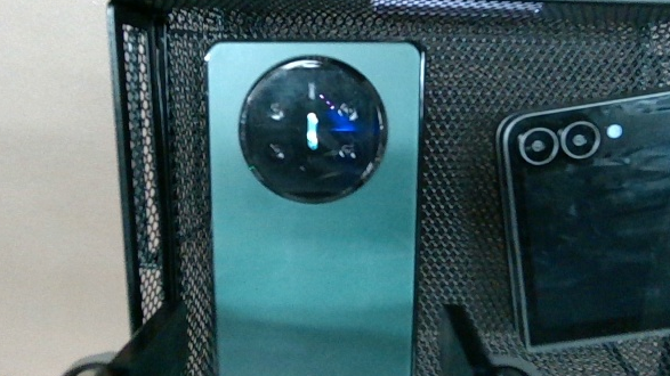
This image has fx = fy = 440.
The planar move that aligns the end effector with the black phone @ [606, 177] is 9 cm to the right and 6 cm up.
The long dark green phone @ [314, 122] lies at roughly 14 cm from the camera.
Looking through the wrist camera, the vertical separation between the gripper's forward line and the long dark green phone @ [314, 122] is 7 cm up.
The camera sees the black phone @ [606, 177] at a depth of 14 cm.
